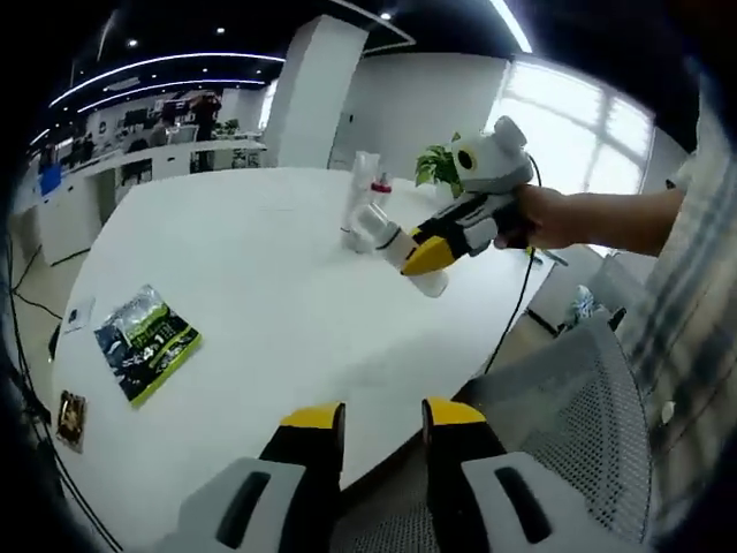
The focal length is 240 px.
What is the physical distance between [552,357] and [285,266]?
14.72 inches

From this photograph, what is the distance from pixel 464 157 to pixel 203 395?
343mm

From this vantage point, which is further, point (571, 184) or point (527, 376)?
point (571, 184)

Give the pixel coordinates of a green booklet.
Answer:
[146, 338]

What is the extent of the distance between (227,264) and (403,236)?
0.919 ft

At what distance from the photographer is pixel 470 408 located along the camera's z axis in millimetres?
92

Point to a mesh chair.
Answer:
(564,438)

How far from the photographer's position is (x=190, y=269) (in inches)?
11.30

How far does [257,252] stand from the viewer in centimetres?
36.9

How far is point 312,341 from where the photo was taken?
261 mm

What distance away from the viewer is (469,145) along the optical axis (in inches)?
7.70

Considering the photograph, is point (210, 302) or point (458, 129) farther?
point (458, 129)

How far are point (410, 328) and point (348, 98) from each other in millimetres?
4000

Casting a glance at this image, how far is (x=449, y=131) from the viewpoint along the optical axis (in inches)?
88.58

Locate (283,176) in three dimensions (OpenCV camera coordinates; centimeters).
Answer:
(-39.0, -46.2, 85.3)

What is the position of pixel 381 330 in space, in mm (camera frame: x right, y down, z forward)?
(2, 50, 308)

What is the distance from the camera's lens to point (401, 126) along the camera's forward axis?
8.454ft

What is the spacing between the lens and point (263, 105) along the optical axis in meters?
3.556

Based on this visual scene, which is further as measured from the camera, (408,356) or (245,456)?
(408,356)
